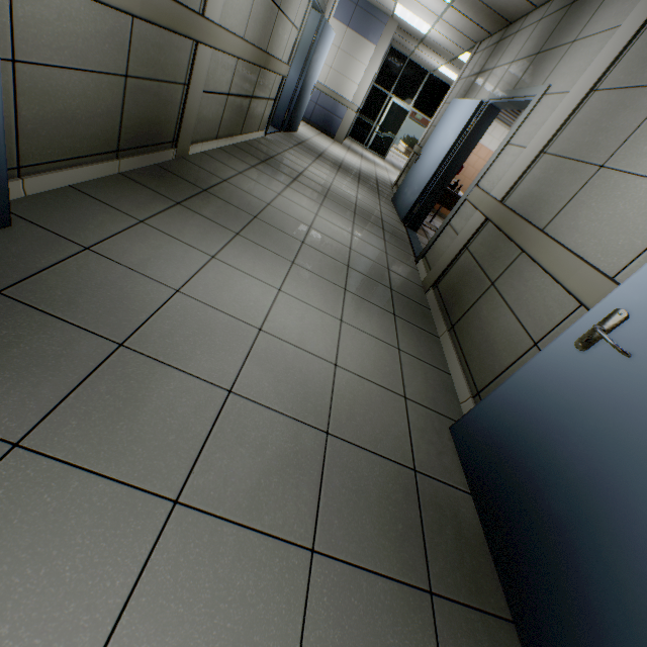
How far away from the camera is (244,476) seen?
122 cm

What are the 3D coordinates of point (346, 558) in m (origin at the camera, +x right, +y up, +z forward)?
(0.08, -0.85, 1.17)

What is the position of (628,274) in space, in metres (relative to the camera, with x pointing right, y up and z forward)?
(1.52, 0.24, 1.61)

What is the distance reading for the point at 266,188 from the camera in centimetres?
381

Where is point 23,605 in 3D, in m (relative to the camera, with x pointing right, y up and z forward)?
(-0.70, -0.66, 0.76)

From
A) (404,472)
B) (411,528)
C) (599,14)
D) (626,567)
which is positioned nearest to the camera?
(626,567)

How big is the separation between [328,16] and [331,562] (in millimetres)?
8706

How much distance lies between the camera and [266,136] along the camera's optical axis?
19.6 ft

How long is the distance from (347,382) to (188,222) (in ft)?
5.45

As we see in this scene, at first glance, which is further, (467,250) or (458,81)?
(458,81)

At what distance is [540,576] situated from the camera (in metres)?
1.23

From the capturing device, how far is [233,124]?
14.1 ft

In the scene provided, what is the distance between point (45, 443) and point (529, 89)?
16.5 ft

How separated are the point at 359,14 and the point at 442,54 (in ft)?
8.34

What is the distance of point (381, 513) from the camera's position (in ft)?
4.50

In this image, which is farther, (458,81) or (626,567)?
(458,81)

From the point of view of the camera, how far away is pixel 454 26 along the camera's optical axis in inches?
270

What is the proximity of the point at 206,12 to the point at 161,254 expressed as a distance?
2.14m

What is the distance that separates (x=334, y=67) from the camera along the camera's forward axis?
9.56 m

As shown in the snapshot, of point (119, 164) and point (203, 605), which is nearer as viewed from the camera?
point (203, 605)

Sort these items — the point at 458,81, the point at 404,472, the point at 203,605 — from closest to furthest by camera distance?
the point at 203,605
the point at 404,472
the point at 458,81

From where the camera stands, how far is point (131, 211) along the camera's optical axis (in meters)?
2.17

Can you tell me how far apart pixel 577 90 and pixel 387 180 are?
7069 mm
